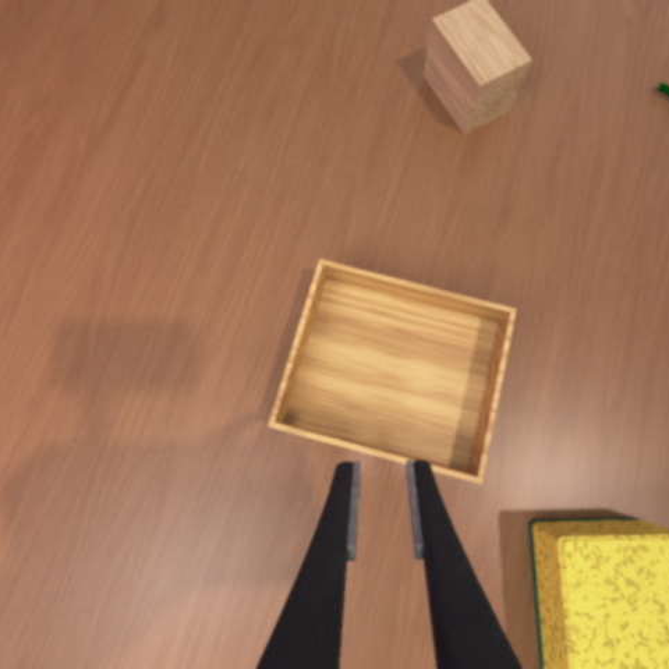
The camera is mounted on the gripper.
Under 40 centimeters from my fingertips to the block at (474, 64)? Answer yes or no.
Yes

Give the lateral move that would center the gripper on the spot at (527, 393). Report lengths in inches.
3.5 inches right, approximately.

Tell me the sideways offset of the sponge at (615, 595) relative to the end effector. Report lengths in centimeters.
About 10.8 centimeters right.

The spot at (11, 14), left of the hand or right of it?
The answer is left.

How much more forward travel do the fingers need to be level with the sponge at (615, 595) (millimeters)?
About 36 millimeters.

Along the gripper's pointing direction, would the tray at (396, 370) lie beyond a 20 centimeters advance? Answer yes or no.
No

